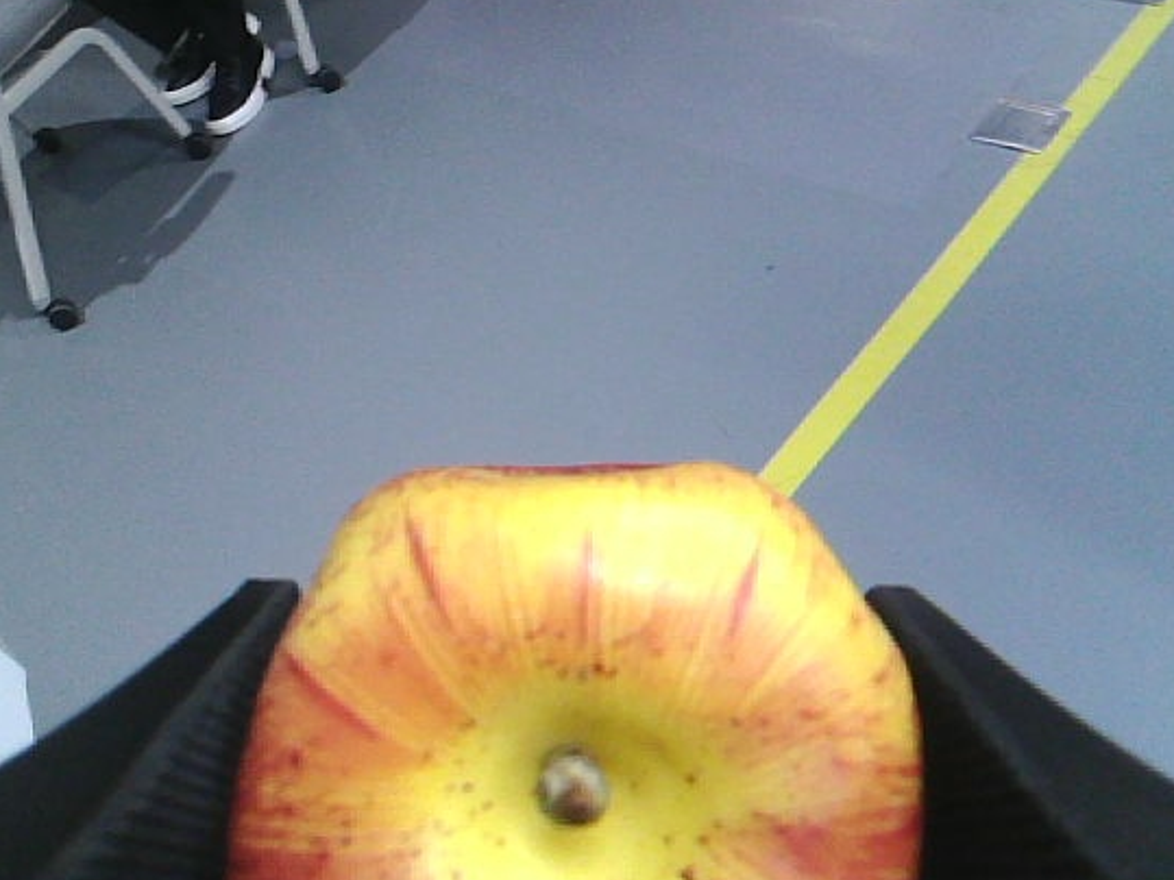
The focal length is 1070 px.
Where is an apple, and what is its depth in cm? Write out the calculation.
Pixel: (580, 709)
Endpoints: (258, 706), (913, 706)
Apparent size = 913 - 258 = 655 px
Real size ~ 6.1 cm
Distance from the camera = focal length * real size / apparent size = 1070 * 6.1 / 655 = 10.0 cm
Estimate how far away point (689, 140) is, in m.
1.994
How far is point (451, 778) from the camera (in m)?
0.096
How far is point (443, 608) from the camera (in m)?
0.099
